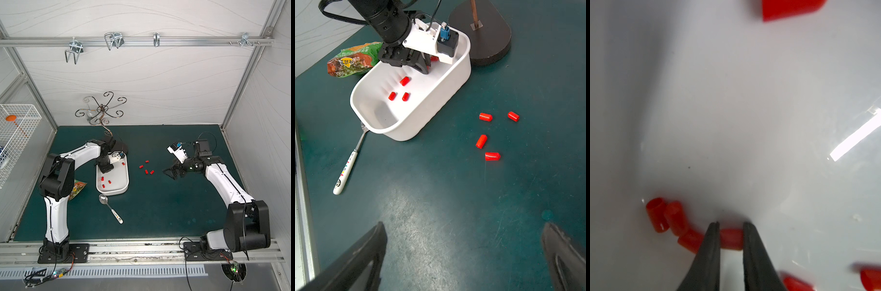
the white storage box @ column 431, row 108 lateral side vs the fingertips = left
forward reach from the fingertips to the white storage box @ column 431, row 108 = 24.4 centimetres
